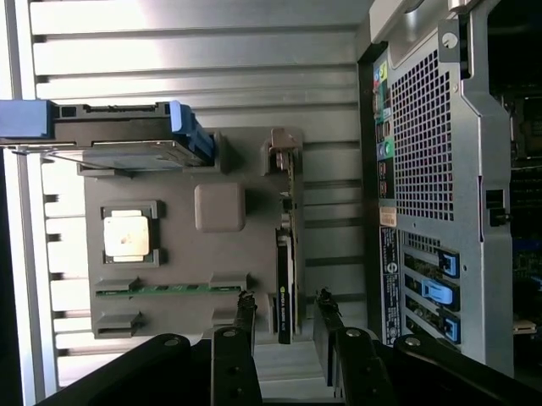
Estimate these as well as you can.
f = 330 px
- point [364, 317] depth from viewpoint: 35 cm.
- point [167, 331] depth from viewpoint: 34 cm.
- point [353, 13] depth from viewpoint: 34 cm.
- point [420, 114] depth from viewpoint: 24 cm.
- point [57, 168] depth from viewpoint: 34 cm.
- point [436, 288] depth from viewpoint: 22 cm.
